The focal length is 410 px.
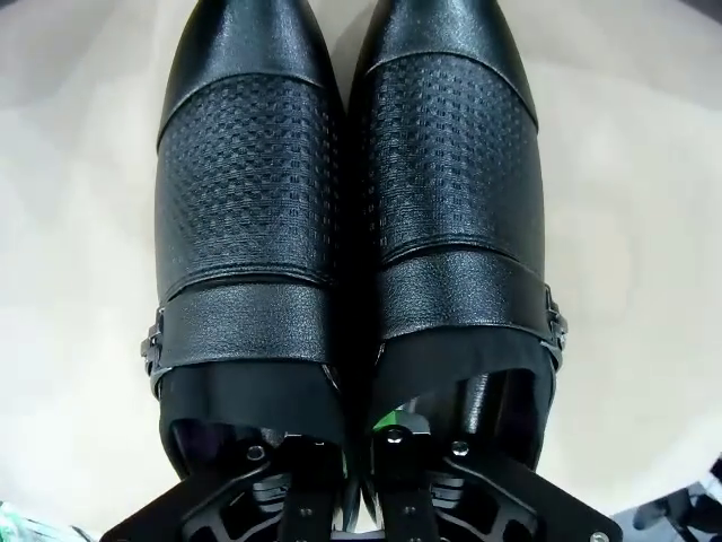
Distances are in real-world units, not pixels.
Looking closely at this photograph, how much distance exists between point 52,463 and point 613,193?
0.420m

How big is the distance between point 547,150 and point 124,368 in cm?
26.4

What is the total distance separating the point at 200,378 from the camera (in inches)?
4.18

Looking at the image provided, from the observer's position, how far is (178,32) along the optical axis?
167mm

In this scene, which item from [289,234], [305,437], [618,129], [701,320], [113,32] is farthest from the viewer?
[701,320]

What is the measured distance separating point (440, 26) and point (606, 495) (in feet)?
1.141

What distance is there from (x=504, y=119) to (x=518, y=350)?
0.083m

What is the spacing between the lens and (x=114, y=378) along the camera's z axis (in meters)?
0.208

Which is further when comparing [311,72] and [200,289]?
[311,72]

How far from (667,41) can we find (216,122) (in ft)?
0.897

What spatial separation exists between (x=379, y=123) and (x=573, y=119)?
127 mm

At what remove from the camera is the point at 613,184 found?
200mm

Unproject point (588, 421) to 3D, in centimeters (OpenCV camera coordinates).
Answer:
(15.6, 9.9, 23.8)

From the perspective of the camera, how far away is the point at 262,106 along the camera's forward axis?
0.431 feet

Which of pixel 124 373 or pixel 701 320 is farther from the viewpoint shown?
pixel 701 320

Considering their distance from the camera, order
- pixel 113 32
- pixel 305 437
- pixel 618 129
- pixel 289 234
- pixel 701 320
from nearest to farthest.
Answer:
1. pixel 305 437
2. pixel 289 234
3. pixel 113 32
4. pixel 618 129
5. pixel 701 320

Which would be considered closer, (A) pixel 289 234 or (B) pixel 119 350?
(A) pixel 289 234

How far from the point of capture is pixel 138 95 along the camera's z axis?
0.173 m

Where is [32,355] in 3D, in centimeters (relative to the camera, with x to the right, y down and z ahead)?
(-21.3, 5.0, 20.1)

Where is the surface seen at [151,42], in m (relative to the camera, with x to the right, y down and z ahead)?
(-0.107, -0.121, 0.167)

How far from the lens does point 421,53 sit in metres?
0.133

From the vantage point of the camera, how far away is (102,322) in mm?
199

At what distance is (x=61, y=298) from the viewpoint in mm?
194
